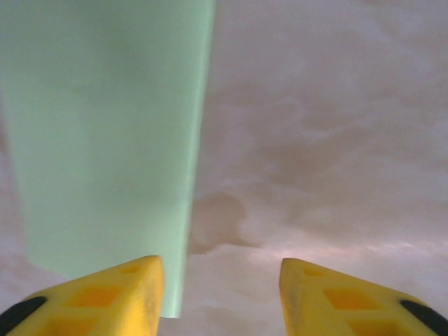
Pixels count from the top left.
Prompt: Right or left: which way to slide the gripper toward the green paper at x=104, y=141? Use a full sentence.
Response: The green paper at x=104, y=141 lies to the gripper's left.

Prompt: How far should I advance the hand so its fingertips are level with the green paper at x=104, y=141? Use a full sentence.
Response: Projected onto the approach axis, the distance from the fingertips to the green paper at x=104, y=141 comes to 4.7 centimeters.

Prompt: Which vertical adjustment, up or down in the camera picture, aims the jaws straight at the green paper at x=104, y=141? Use a full sentence.
Response: For pointing at the green paper at x=104, y=141, the required shift in the wrist image is up.

